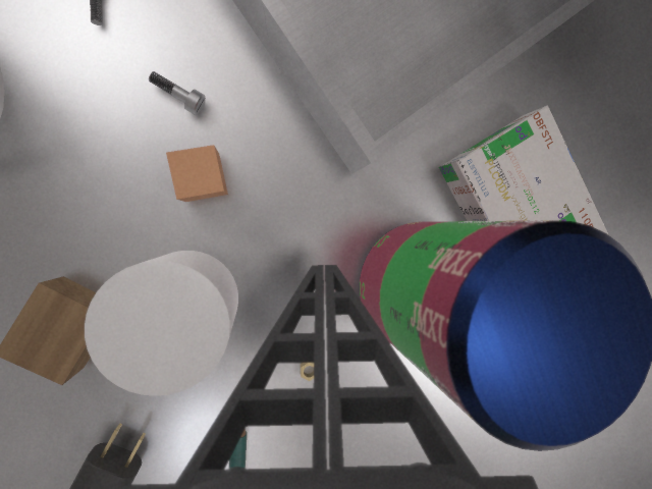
Tell me the distance between the camera and the cylinder located at (162, 322). Answer in cm. Roughly is fine.
14

What distance is there between the block located at (51, 331) and the can located at (517, 322)? Answer in cm. Roughly is fine.
19

Distance from the cube located at (197, 173) to the charger located at (108, 466)? Answer in cm. Roughly is fine.
15

I'm wondering how far the box located at (522, 176) is from the spot at (29, 150). Answer in cm. Roughly is fine.
26

Please tell me the depth of the spot at (43, 124) as seen from the camera. Answer in cm. Roughly is fine.
18

What distance is the box located at (522, 176) from the camera at? Answer in cm. Roughly is fine.
20

